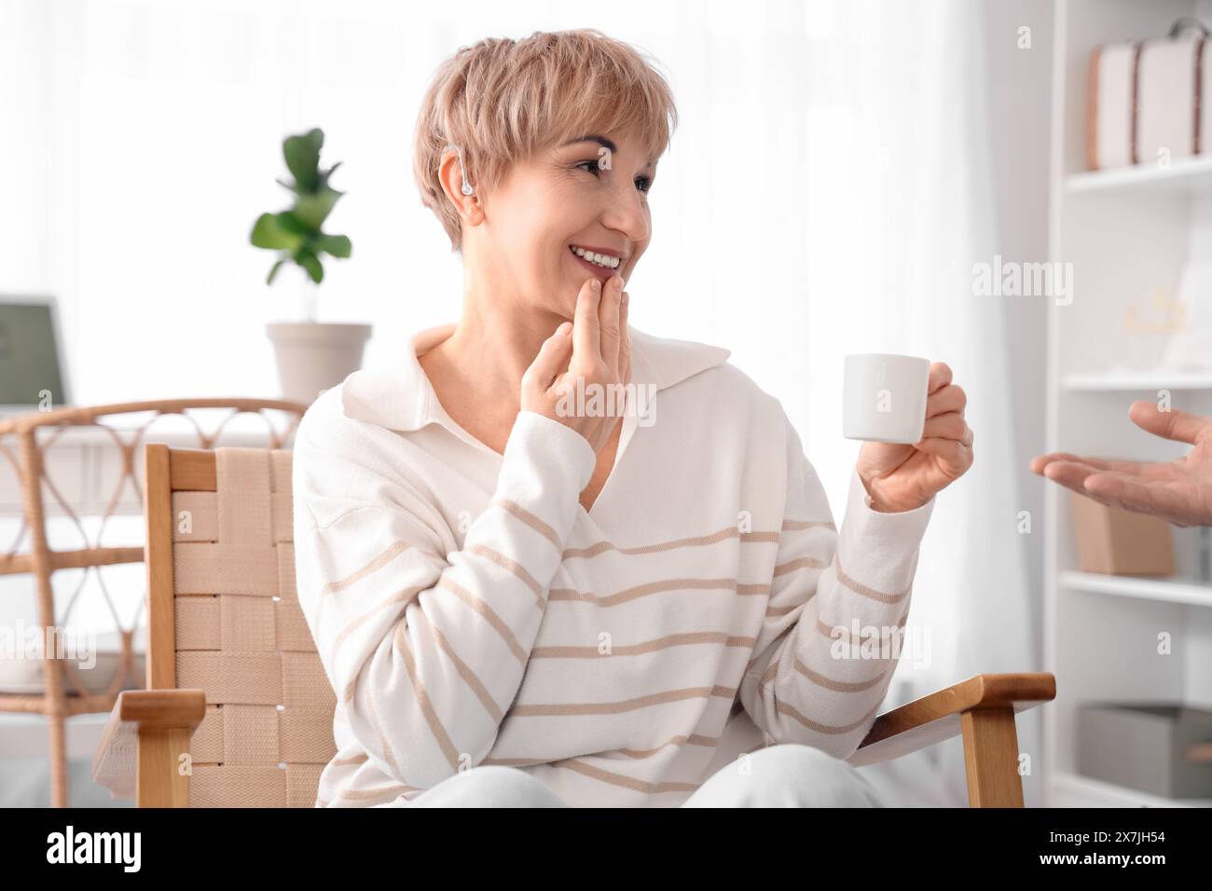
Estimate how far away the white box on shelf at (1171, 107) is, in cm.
255.5
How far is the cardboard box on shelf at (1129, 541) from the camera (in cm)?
272.3
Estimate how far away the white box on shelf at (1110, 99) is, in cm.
265.4
